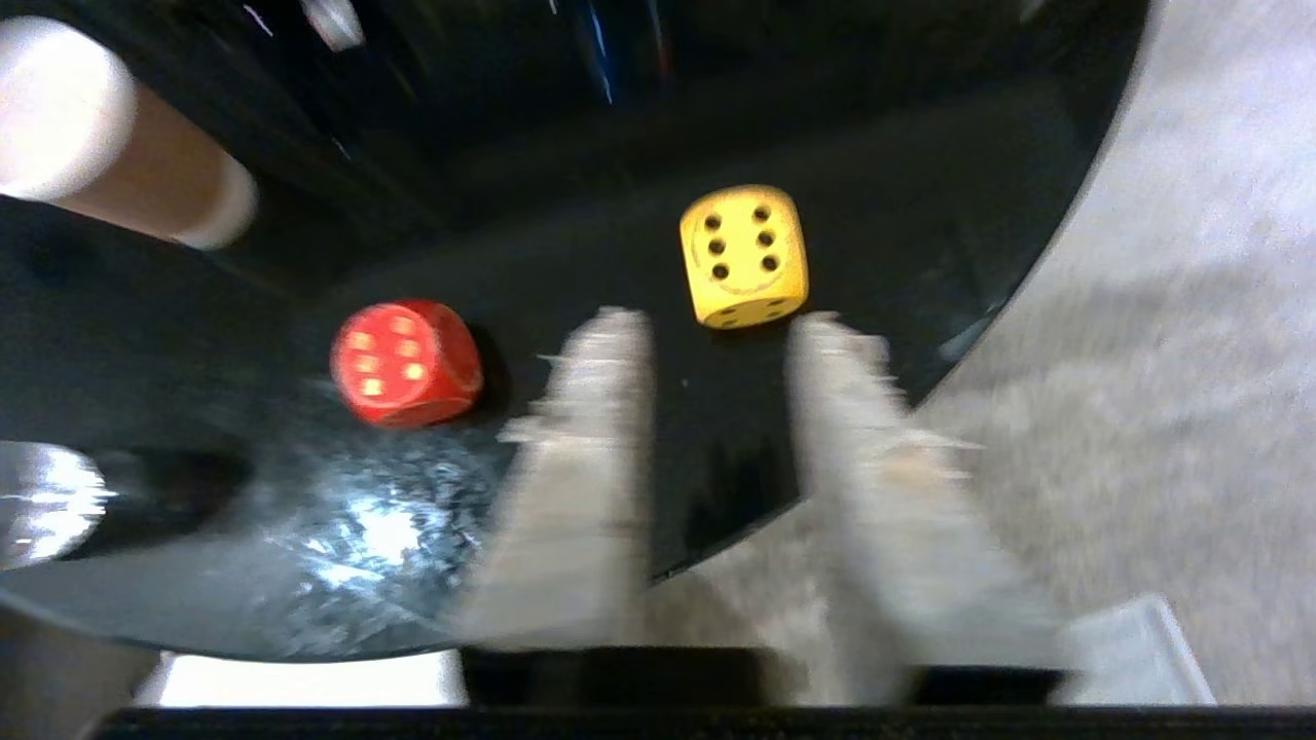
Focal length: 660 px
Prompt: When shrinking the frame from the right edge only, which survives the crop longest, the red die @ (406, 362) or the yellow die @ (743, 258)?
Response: the red die

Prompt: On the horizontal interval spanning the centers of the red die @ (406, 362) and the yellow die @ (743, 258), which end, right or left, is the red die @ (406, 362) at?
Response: left

